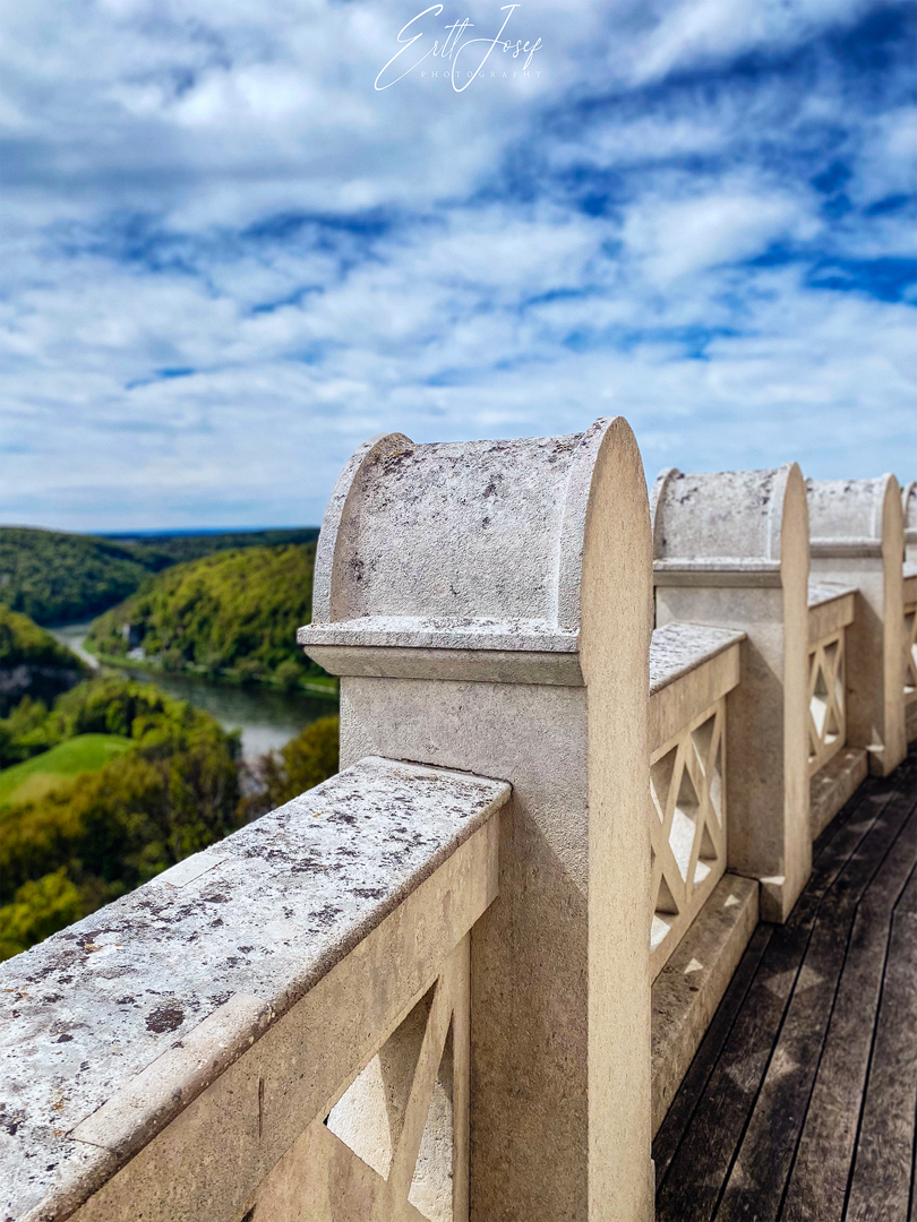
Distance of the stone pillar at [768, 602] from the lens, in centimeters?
264 cm
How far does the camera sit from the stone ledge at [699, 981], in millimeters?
2223 mm
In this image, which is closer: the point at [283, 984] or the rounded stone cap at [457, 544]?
The point at [283, 984]
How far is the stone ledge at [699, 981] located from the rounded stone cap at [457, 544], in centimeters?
127 cm
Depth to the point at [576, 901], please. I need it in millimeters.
1467 mm
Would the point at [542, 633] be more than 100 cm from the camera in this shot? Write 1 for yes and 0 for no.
1
